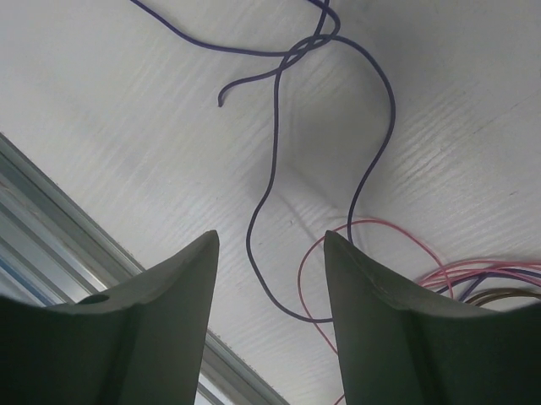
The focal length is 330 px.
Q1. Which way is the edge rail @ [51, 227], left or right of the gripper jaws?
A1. left

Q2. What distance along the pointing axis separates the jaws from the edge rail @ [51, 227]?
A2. 53 millimeters

